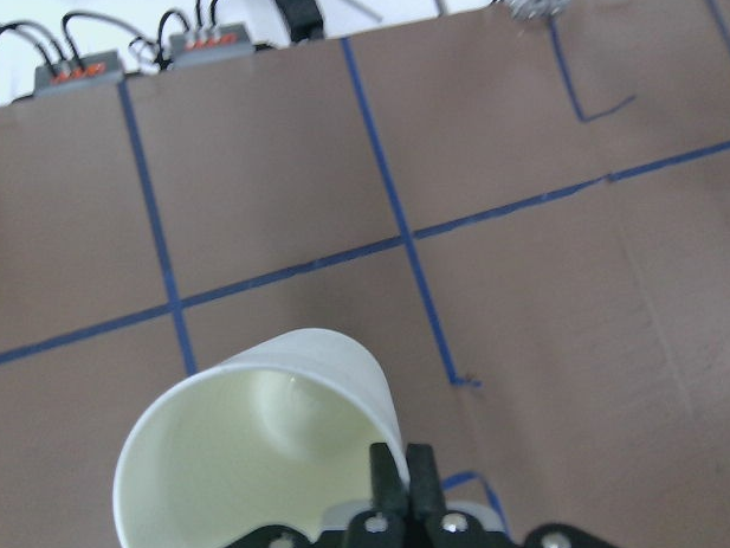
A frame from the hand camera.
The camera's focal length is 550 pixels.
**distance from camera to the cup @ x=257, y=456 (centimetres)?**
21.0 cm

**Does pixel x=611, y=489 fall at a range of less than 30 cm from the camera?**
No

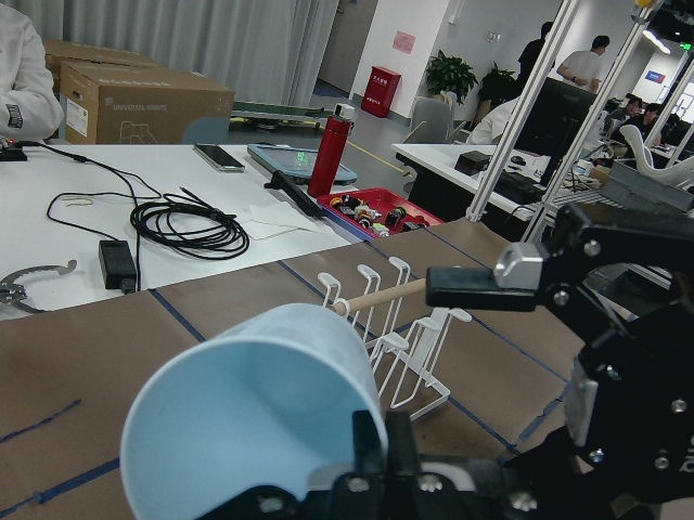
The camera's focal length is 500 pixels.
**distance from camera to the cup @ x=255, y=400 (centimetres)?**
20.9 cm

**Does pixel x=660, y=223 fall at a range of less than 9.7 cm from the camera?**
No

